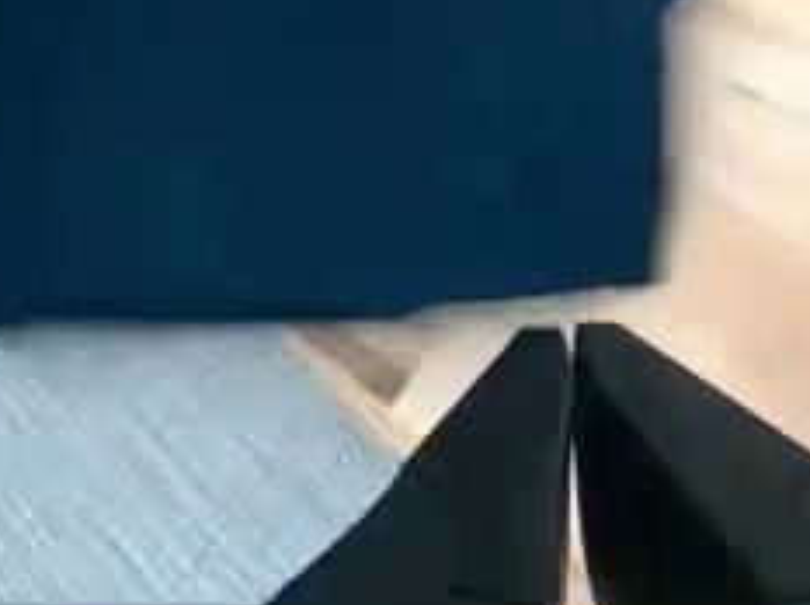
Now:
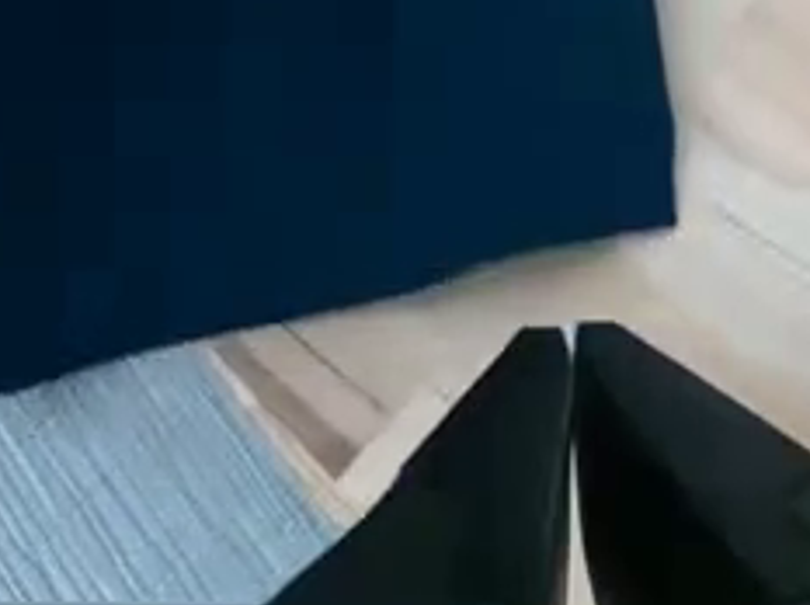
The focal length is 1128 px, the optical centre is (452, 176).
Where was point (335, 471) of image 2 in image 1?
[388, 398]
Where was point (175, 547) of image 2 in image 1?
[236, 496]
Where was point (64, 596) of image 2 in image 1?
[132, 558]
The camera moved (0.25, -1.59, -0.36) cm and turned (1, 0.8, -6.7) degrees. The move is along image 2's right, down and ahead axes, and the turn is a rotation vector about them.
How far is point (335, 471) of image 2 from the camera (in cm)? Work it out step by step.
Match in image 1: (388, 398)
Lens distortion: small
Corrected for the turn = (388, 398) rotated by (-1, -0.8, 6.7) degrees = (345, 409)
Shift in y = 409 − 471 = -62 px
Pixels from centre = 409 − 176 = 233 px
Depth = (focal length × move down − pixels from centre × move ahead) ÷ shift = (1128 × (-1.59) − 233 × (-0.36)) ÷ (-62) = (-1793.52 − (-83.88)) ÷ (-62) = -1709.64 ÷ (-62) = 27.6 cm
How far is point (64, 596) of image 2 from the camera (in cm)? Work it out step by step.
Match in image 1: (132, 558)
Lens distortion: small
Corrected for the turn = (132, 558) rotated by (-1, -0.8, 6.7) degrees = (69, 540)
Shift in y = 540 − 596 = -56 px
Pixels from centre = 540 − 176 = 364 px
Depth = (focal length × move down − pixels from centre × move ahead) ÷ shift = (1128 × (-1.59) − 364 × (-0.36)) ÷ (-56) = (-1793.52 − (-131.04)) ÷ (-56) = -1662.48 ÷ (-56) = 29.7 cm
